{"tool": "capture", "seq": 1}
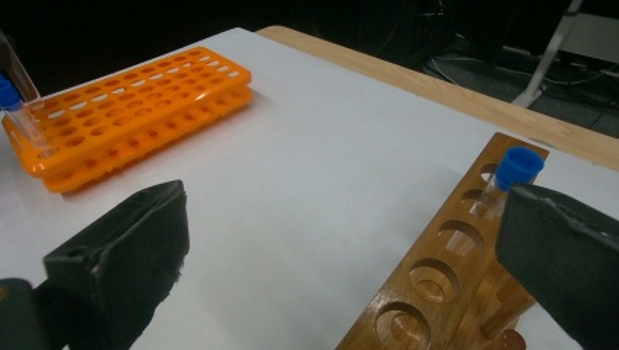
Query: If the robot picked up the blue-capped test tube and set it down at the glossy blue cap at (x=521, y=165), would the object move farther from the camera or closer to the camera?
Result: closer
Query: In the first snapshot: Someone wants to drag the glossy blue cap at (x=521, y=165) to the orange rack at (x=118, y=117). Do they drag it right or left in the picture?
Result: left
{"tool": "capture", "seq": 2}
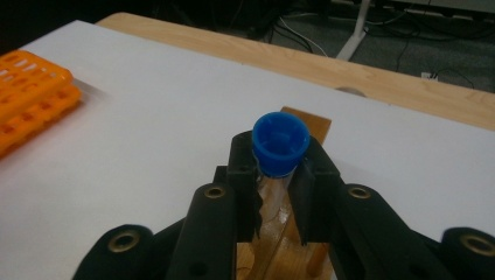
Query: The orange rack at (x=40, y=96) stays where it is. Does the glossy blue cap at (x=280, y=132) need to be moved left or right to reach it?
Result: left
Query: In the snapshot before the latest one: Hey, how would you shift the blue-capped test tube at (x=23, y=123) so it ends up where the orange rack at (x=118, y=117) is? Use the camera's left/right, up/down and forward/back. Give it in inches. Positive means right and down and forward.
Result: [+1.5, -0.7, +2.6]
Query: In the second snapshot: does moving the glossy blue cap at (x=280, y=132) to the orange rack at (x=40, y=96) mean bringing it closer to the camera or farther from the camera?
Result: farther
